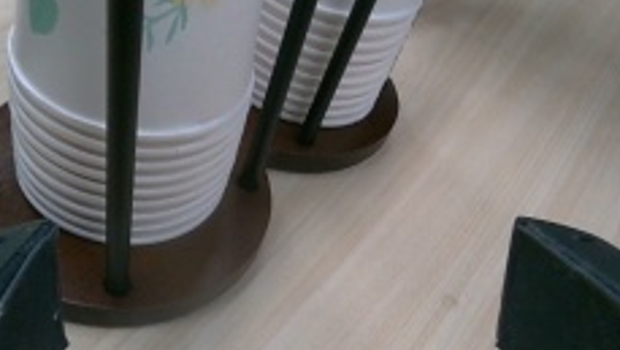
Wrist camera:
### distance point (274, 1) and point (250, 20)
In inches, please. Digits only.
2.6

### depth of point (274, 1)
In inches, please. Digits only.
8.4

### How far is point (250, 20) from where the picture was taken? In inches, please. Digits only.
6.0

### How far into the scene is point (212, 20), counting from the camera? In inches, please. Digits only.
5.4

